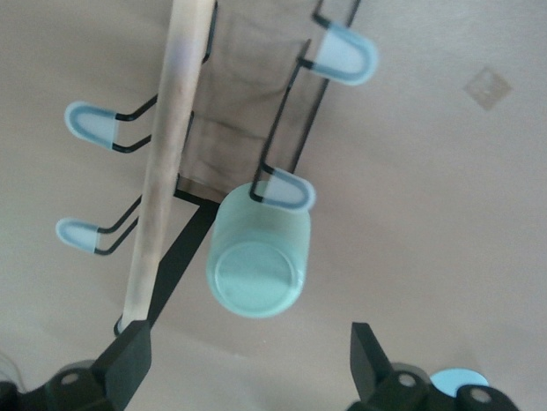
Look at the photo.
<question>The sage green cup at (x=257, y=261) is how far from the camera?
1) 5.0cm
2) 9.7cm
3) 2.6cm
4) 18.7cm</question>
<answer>4</answer>
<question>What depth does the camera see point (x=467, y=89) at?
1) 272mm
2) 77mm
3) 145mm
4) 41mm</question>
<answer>1</answer>
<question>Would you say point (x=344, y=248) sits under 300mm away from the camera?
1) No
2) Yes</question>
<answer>1</answer>
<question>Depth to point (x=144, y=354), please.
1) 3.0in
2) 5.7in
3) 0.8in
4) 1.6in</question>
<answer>2</answer>
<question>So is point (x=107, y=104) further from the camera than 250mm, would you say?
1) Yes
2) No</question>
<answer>1</answer>
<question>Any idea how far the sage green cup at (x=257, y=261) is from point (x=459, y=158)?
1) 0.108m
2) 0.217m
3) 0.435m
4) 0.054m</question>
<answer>2</answer>
